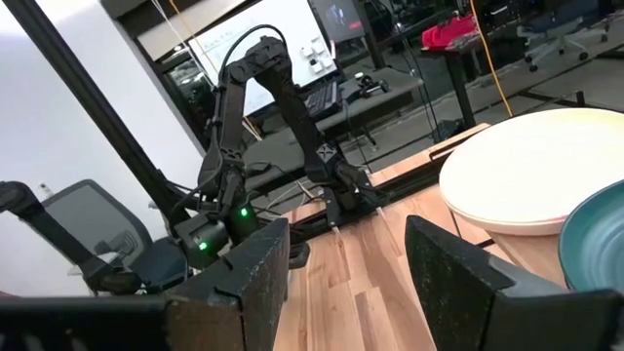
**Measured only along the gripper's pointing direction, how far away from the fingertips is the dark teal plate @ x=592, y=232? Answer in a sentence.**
The forward offset of the dark teal plate @ x=592, y=232 from the gripper's fingertips along the tool axis is 9.9cm.

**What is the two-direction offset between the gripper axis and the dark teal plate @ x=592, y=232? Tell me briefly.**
Go 18.4cm to the right and 6.1cm down.

